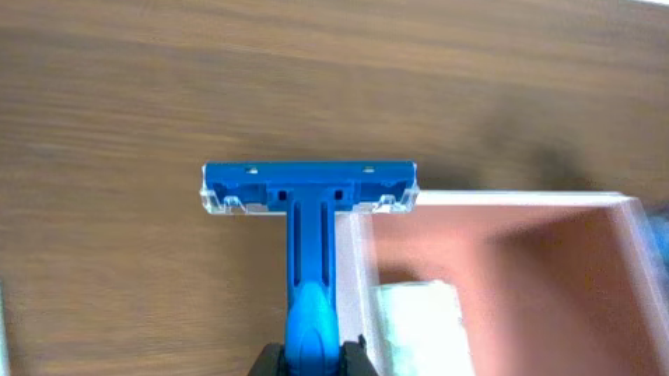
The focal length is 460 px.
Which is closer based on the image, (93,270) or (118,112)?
(93,270)

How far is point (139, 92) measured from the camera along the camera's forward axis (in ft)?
1.122

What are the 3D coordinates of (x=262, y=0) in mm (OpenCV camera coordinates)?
(-65, -167, 410)

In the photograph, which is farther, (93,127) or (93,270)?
(93,127)

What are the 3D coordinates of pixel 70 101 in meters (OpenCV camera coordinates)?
(-0.192, -0.063, 0.325)

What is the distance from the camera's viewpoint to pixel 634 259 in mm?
291

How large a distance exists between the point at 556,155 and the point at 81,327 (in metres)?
0.412

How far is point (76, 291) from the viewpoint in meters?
0.275

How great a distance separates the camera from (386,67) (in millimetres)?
418

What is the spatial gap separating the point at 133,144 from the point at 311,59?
0.166 meters

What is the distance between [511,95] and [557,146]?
0.064m

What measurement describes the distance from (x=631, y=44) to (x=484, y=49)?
20.1 cm

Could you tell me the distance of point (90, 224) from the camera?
294 millimetres

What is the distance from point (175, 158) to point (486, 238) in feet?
0.798

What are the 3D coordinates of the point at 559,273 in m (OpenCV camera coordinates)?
(0.170, 0.065, 0.347)

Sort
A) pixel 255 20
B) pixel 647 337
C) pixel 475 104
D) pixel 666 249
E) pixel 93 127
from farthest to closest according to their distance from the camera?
pixel 475 104 > pixel 255 20 > pixel 666 249 > pixel 93 127 > pixel 647 337

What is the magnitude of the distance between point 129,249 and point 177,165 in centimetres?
6.9

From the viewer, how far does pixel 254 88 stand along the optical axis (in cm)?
37.1

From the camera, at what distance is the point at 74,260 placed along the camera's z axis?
28.2cm

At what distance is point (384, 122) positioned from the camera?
392mm

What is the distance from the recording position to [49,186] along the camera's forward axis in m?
0.297

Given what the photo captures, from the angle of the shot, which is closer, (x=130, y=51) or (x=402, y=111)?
(x=130, y=51)

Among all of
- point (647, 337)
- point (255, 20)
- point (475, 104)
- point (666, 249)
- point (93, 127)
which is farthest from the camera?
point (475, 104)
